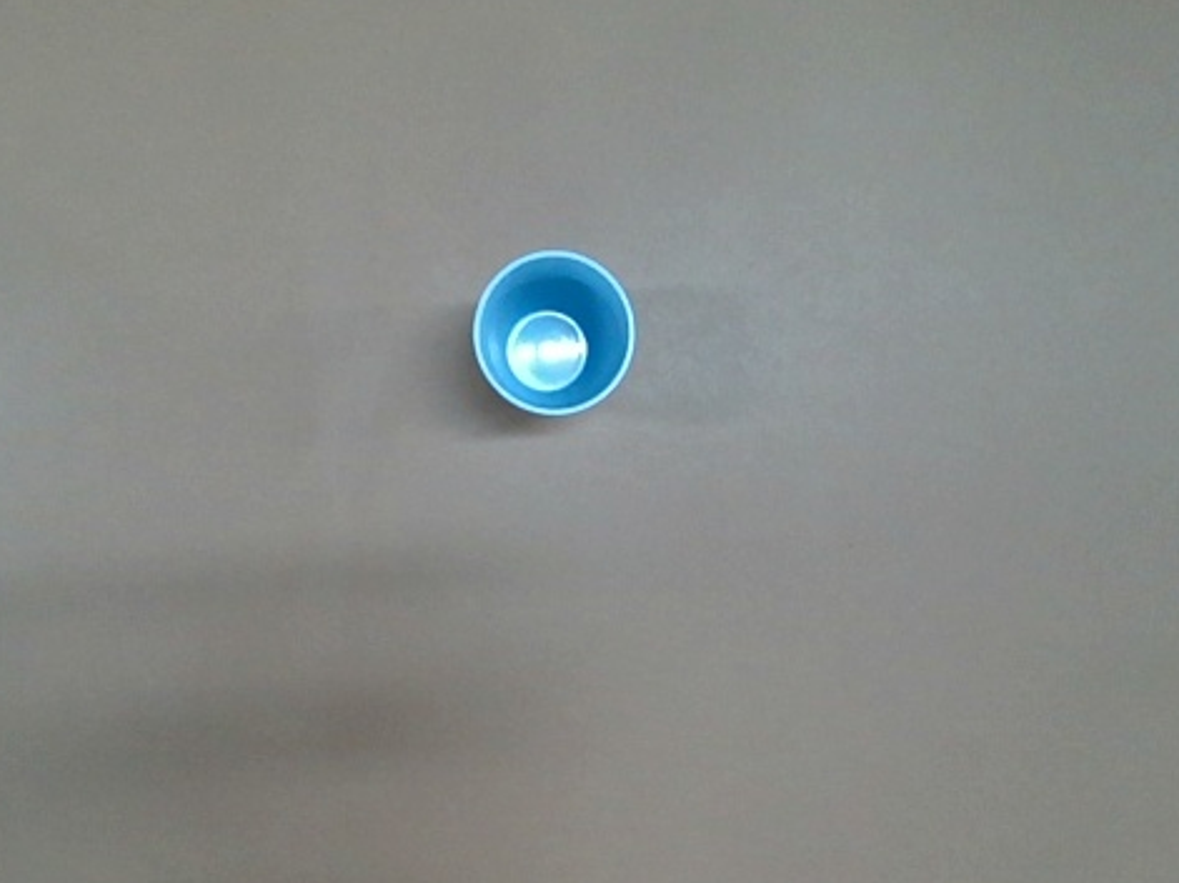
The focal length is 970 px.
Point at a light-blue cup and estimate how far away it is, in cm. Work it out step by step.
Pixel: (551, 331)
Endpoints: (554, 251), (554, 413)
Size in pixels = 413 - 251 = 162 px
Physical size ≈ 8.7 cm
Distance = focal length × physical size / size in pixels = 970 × 8.7 / 162 = 52.1 cm
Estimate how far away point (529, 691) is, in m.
0.609
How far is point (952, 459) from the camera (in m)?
0.579
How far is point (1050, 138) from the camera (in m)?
0.550
